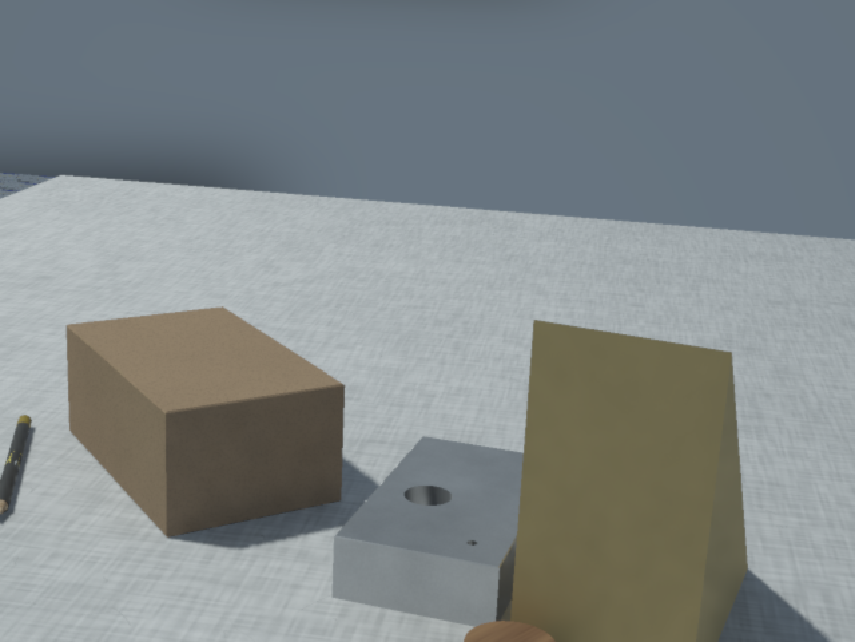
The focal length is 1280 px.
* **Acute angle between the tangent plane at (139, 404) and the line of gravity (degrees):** 0 degrees
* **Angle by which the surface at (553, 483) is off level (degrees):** 90 degrees
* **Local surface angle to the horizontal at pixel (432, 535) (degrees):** 0 degrees
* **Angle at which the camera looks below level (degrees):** 17 degrees
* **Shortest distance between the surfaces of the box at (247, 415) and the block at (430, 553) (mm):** 31 millimeters
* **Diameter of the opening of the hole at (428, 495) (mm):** 22 millimeters
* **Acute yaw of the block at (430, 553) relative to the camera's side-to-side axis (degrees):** 73 degrees
